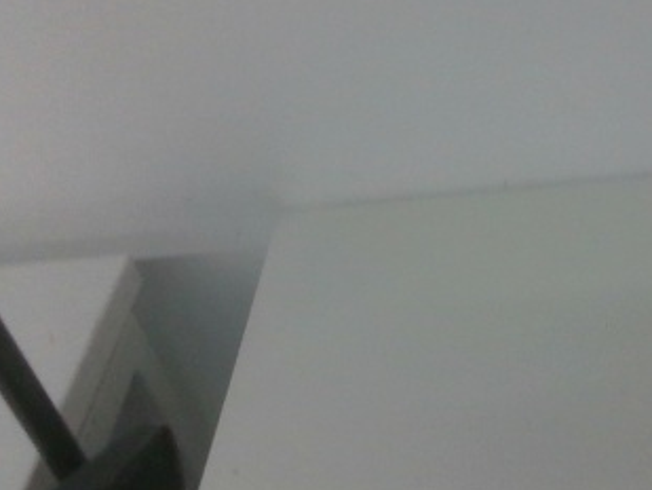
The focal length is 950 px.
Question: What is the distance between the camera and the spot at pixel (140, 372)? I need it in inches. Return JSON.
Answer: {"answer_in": 27.4}

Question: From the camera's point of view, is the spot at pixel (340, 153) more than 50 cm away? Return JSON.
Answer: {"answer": true}

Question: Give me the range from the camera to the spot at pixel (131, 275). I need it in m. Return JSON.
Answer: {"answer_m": 0.692}

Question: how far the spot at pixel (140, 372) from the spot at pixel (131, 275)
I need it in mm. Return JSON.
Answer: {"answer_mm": 69}

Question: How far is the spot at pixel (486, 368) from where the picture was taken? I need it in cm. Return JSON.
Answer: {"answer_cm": 53.2}

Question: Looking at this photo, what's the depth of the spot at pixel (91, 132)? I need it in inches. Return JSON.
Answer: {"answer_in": 26.4}

